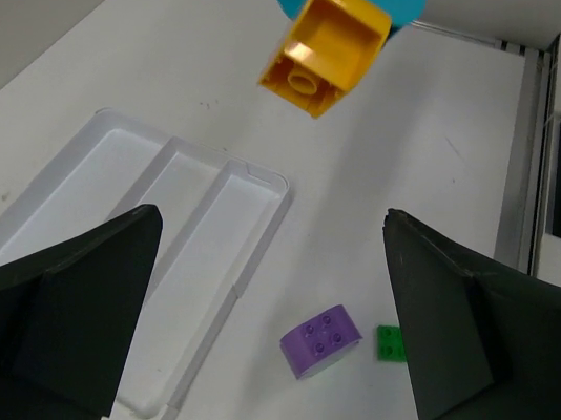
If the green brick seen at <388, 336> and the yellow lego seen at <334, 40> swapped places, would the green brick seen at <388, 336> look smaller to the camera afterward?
No
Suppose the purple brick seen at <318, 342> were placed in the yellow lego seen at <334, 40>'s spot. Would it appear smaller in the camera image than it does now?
No
